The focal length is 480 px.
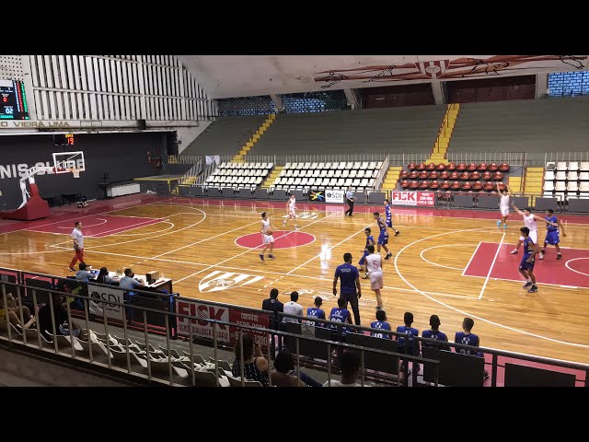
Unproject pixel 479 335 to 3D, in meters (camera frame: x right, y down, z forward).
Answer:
(3.56, 2.21, 9.18)

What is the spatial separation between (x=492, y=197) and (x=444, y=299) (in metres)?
13.0

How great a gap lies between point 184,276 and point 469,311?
756 centimetres

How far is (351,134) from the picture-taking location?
32719mm

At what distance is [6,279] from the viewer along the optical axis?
966 cm

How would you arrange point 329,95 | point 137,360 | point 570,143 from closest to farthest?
point 137,360
point 570,143
point 329,95

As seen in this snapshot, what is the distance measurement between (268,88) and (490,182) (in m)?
18.0

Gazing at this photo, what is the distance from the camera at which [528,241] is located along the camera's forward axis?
36.4 ft

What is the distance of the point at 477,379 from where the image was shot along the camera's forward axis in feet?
19.2

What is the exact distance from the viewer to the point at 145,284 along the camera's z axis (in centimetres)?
1021

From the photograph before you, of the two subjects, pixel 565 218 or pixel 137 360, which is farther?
pixel 565 218

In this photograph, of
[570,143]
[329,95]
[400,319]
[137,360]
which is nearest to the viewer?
[137,360]

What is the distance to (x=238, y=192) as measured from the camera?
28922 mm

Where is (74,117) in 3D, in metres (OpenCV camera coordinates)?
(-12.93, -6.07, 27.94)

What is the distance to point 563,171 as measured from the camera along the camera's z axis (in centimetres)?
2356

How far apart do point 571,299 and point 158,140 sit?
3154cm

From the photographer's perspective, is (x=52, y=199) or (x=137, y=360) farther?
(x=52, y=199)

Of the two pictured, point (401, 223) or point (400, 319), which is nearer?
point (400, 319)

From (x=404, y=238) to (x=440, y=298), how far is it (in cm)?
656

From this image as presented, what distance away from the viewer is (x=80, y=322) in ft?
28.5

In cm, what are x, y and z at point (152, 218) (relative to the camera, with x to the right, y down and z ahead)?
(-691, -11, 2314)

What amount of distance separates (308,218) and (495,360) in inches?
654

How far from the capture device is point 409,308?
1066 cm
